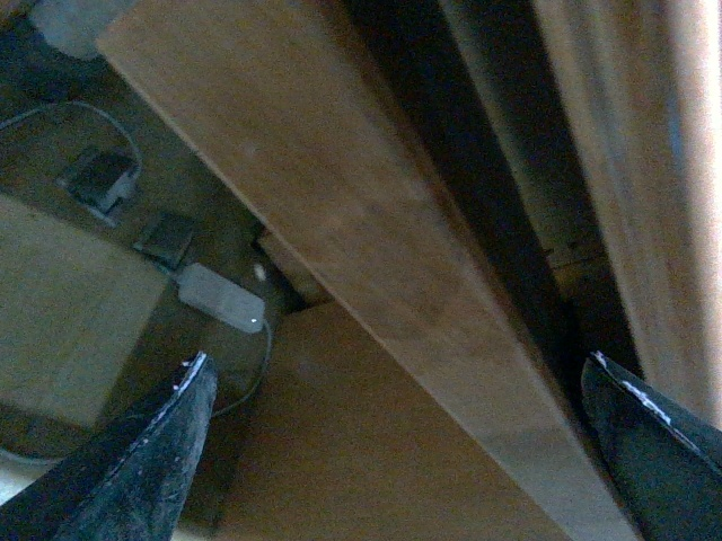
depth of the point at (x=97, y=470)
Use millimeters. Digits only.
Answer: 64
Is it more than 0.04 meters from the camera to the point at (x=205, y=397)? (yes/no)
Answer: Yes.
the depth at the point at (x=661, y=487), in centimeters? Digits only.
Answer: 7.6
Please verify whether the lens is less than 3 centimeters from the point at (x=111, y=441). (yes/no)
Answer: No.
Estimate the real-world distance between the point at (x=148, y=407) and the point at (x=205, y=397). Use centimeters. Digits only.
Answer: 1.5
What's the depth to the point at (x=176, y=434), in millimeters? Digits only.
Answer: 80
